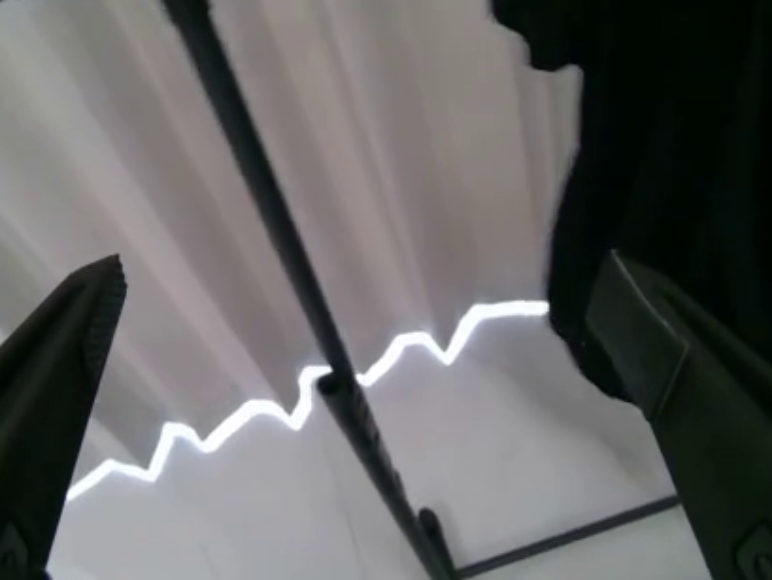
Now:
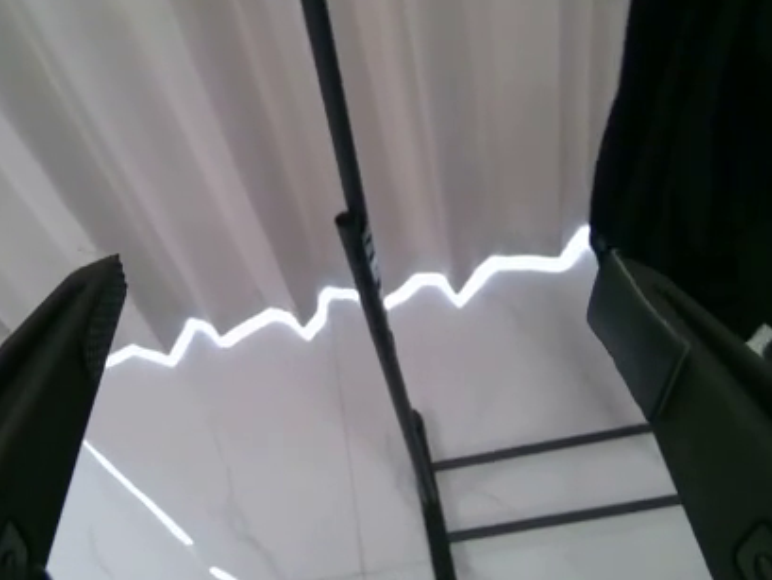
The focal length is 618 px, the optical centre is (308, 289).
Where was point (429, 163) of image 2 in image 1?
[394, 230]
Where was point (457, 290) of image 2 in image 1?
[444, 346]
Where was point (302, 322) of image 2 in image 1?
[288, 410]
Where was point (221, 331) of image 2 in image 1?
[202, 434]
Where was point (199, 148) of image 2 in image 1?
[146, 257]
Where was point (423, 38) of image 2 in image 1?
[369, 110]
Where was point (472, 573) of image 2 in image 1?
out of view
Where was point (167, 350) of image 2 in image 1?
[145, 464]
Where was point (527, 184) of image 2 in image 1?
[499, 234]
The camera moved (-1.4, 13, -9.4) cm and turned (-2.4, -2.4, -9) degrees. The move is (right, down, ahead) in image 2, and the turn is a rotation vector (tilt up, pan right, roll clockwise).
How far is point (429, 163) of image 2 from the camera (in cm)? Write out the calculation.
Match in image 1: (394, 230)
Lens distortion: small
With the camera's turn undone = (394, 230) rotated by (2.4, 2.4, 9) degrees = (431, 220)
Disparity in y = 220 - 163 = 57 px
Pixels from centre = 220 - 289 = -69 px
Depth = (focal length × move down - pixels from centre × move ahead) / disparity = (618 × 13 - (-69) × (-9.4)) / 57 = (8034 - 648.6) / 57 = 7385.4 / 57 = 129.6 cm
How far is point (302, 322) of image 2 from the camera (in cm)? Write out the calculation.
Match in image 1: (288, 410)
Lens distortion: small
With the camera's turn undone = (288, 410) rotated by (2.4, 2.4, 9) degrees = (297, 381)
Disparity in y = 381 - 322 = 59 px
Pixels from centre = 381 - 289 = 92 px
Depth = (focal length × move down - pixels from centre × move ahead) / disparity = (618 × 13 - 92 × (-9.4)) / 59 = (8034 - (-864.8)) / 59 = 8898.8 / 59 = 150.8 cm
